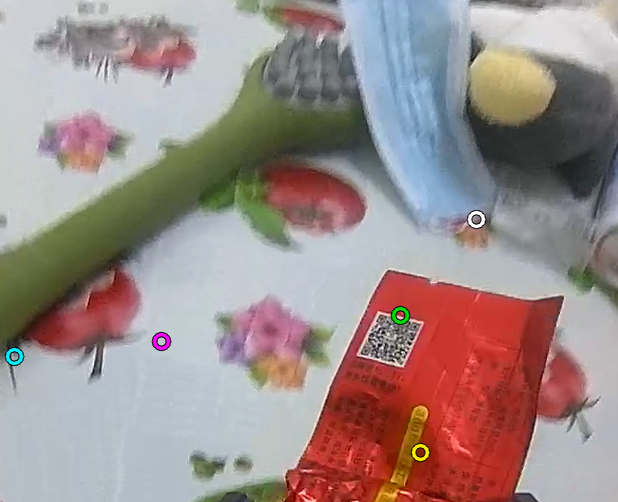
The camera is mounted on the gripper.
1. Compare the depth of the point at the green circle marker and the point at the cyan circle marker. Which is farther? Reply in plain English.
the point at the cyan circle marker
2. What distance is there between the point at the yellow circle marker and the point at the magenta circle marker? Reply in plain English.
Around 19.3 cm, point to point.
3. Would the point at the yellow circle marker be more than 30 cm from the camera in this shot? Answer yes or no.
No
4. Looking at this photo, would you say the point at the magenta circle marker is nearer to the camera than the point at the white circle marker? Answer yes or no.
Yes
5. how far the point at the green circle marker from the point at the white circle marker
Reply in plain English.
Around 31.2 cm, point to point.
